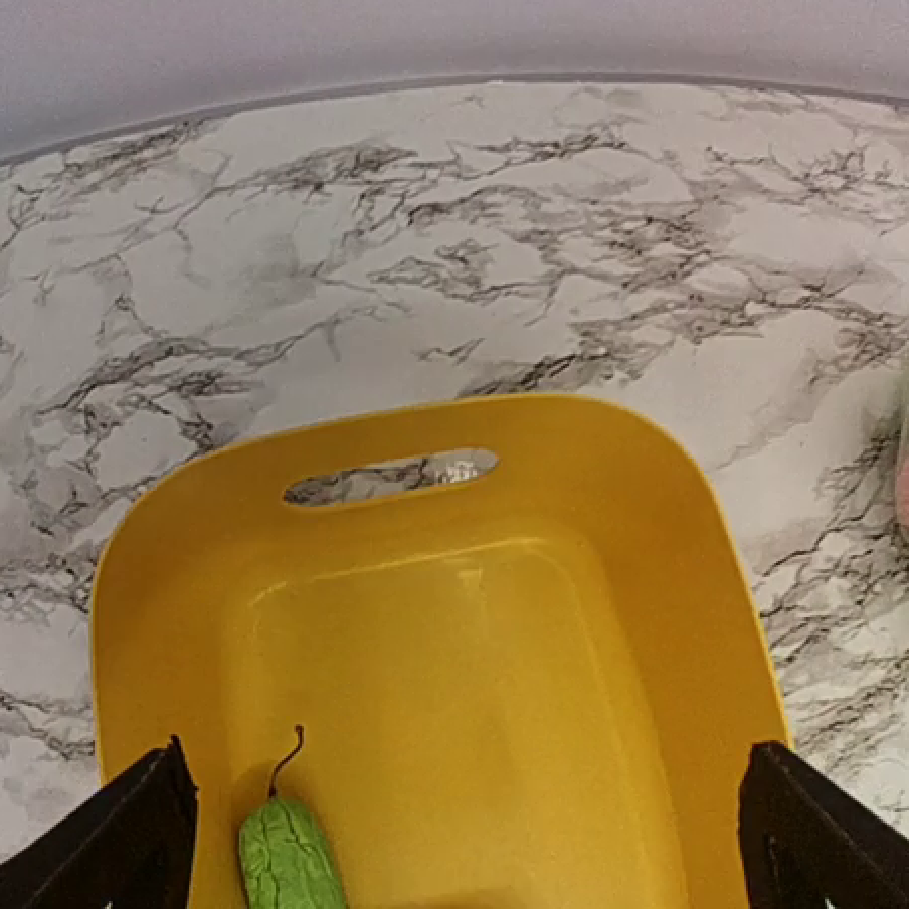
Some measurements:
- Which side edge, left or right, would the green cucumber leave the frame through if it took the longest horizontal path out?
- right
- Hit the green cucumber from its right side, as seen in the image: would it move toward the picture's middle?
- no
